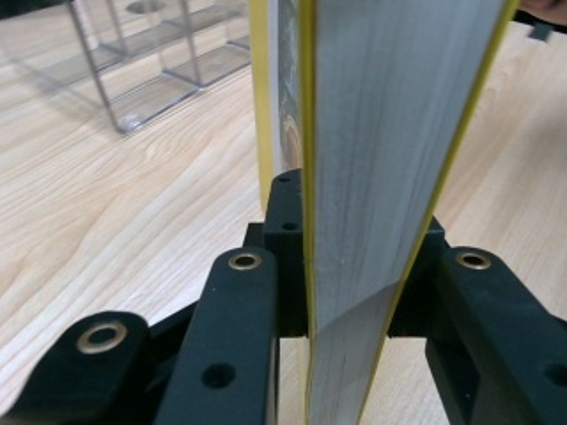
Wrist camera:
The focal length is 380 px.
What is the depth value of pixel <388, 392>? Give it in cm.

That's 15.8 cm.

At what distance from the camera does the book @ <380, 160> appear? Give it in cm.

Somewhere near 5.6 cm.

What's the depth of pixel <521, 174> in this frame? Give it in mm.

Depth: 252 mm.

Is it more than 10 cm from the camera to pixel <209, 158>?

Yep

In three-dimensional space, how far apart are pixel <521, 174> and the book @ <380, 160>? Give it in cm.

24.7 cm or so.

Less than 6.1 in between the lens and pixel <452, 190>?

Nope

